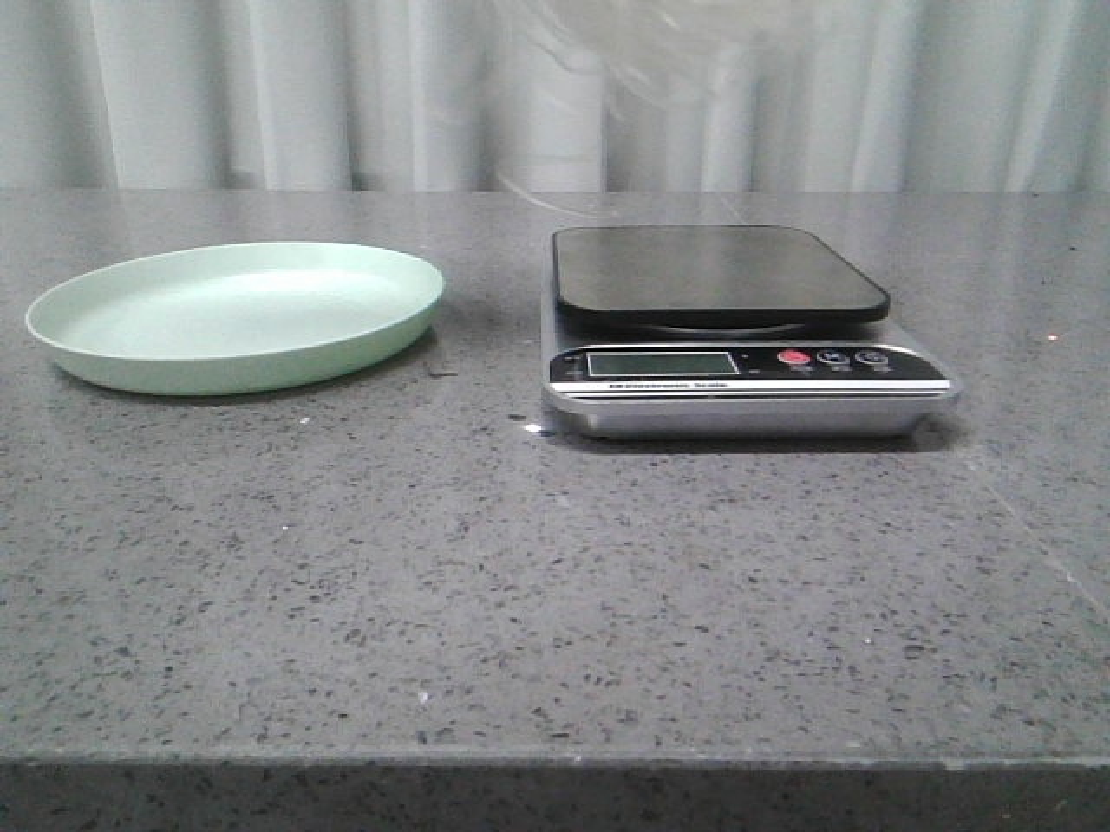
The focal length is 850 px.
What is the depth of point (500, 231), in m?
0.863
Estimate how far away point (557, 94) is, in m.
0.742
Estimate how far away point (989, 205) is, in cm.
81.0
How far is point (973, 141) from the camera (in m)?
0.806
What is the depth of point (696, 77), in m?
0.776
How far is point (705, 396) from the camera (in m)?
0.299
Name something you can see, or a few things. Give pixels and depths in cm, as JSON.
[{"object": "white pleated curtain", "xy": [97, 96], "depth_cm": 82.7}, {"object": "silver black kitchen scale", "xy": [696, 318], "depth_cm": 33.1}]
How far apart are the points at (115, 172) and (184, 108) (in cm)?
15.2
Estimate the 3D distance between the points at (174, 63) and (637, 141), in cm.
42.0
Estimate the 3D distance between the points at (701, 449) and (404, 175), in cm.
60.4
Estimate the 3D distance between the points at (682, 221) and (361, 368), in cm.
54.3
